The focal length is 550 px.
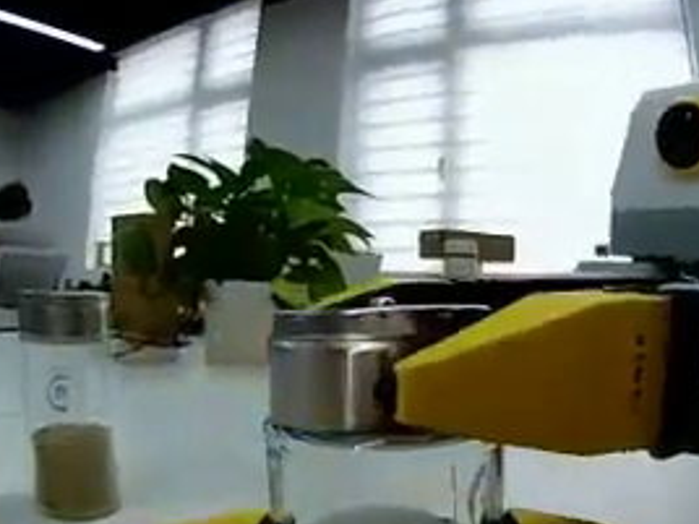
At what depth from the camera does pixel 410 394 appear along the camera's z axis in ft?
0.23

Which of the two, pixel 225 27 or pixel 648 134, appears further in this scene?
pixel 225 27

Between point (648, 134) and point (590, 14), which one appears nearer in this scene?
point (648, 134)

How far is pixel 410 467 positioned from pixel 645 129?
0.463 ft

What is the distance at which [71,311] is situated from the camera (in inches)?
10.13

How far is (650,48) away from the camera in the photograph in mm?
1974

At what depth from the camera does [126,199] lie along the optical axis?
3.72 meters

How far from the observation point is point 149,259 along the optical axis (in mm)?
794

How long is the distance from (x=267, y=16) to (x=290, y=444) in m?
3.38

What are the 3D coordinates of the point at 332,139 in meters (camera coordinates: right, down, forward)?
(-0.091, -0.625, 2.753)

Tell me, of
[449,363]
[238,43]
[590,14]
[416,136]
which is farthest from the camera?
[238,43]

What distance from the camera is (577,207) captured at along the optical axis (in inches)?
84.04

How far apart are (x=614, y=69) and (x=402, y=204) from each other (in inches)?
45.79

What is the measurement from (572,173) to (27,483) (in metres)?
2.25

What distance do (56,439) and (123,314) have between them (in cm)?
77.8

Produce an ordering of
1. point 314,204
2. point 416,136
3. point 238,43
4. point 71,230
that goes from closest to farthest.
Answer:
point 314,204
point 416,136
point 238,43
point 71,230

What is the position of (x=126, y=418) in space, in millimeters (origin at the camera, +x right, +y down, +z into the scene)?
(-213, 146, 474)

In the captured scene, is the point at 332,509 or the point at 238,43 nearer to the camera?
the point at 332,509

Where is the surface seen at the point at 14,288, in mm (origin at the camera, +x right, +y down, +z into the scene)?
(-1529, 109, 2156)

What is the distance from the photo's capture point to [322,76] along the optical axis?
281.3 centimetres

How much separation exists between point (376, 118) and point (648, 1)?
4.720ft

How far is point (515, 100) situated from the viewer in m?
2.30

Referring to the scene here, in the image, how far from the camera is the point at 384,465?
0.08m
